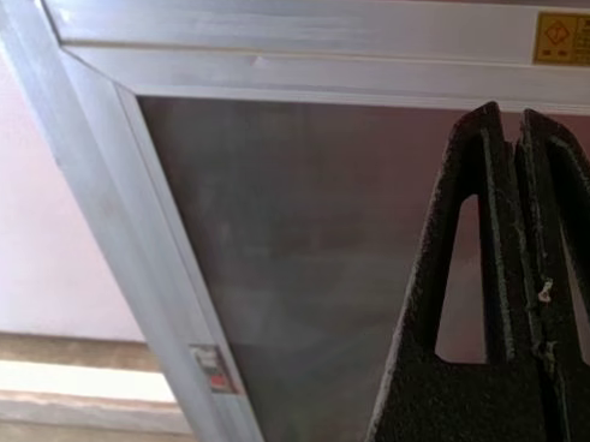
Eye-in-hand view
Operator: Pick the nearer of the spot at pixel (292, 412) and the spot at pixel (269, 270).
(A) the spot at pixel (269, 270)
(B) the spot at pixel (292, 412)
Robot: (A)
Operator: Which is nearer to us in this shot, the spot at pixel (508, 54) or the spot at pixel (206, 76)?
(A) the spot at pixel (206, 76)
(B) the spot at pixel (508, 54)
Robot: (B)
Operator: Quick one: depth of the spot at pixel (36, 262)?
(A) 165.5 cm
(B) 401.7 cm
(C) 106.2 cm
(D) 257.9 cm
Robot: (C)
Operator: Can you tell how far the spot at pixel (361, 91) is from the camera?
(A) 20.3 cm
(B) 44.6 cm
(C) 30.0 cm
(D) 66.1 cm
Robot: (B)
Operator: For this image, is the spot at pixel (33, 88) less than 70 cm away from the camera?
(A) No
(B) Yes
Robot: (B)
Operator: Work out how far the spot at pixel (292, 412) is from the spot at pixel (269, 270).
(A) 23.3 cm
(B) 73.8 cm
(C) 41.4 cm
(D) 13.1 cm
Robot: (A)
